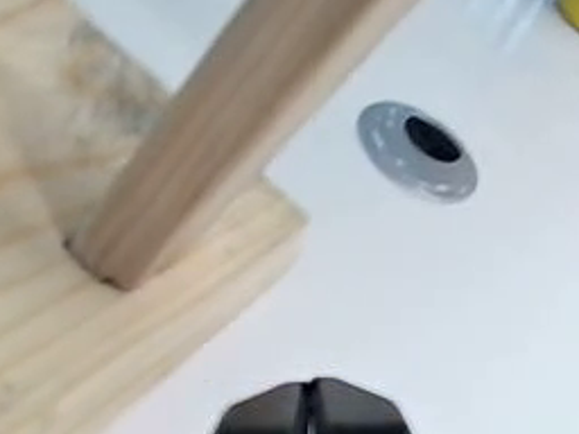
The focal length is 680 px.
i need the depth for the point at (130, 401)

~16.0 centimetres

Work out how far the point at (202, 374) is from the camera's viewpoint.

~18.0 centimetres

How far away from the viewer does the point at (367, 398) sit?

~8.8 centimetres

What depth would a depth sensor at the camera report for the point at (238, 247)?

~18.9 centimetres

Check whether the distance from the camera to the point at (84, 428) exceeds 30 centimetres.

No

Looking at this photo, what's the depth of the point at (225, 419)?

~8.4 centimetres

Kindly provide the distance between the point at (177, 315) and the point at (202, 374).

~2.4 centimetres

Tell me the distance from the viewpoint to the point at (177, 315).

~16.5 centimetres

